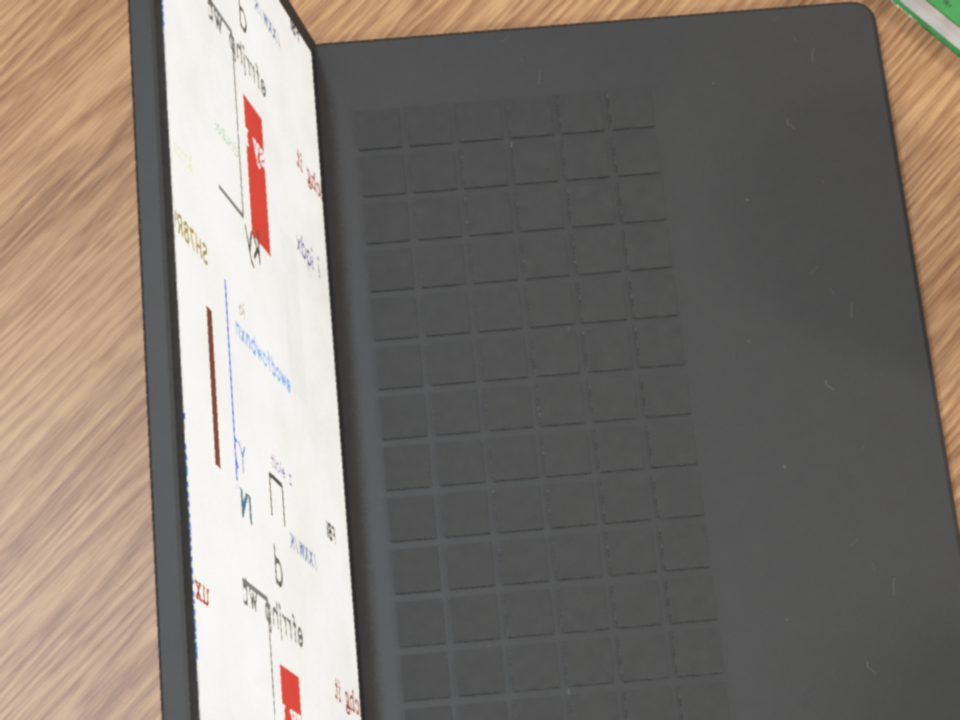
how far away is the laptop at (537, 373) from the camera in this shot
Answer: 88.6 centimeters
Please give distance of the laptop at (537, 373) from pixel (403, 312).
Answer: 5.4 centimeters
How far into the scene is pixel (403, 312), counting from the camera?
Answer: 89.4 centimeters
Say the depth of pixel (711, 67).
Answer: 93.0 centimeters
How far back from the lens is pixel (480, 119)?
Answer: 92.1 centimeters
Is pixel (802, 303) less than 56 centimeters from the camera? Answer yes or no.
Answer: no
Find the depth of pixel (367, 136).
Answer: 91.8 centimeters
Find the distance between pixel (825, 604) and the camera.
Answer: 85.9 centimeters
